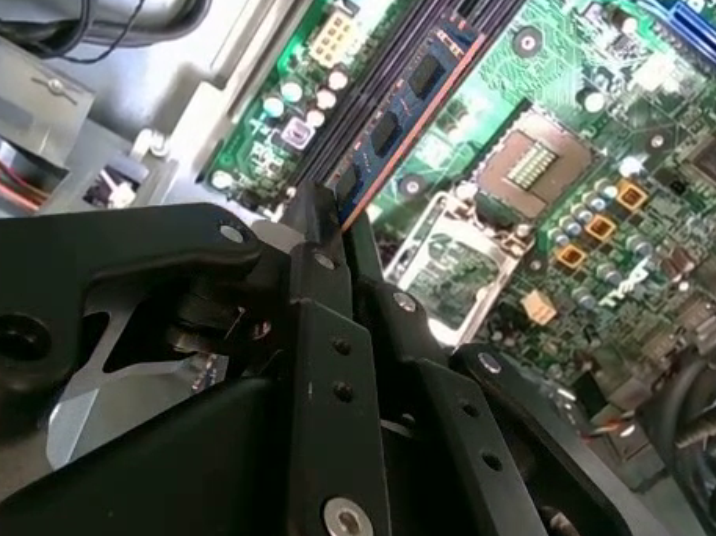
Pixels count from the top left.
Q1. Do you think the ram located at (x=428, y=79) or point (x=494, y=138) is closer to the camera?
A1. the ram located at (x=428, y=79)

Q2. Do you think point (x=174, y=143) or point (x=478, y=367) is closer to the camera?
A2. point (x=478, y=367)

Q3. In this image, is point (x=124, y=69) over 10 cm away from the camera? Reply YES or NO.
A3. YES

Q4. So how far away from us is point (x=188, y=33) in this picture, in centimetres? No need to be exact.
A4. 25 cm

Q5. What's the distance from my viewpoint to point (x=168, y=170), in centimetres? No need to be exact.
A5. 26 cm

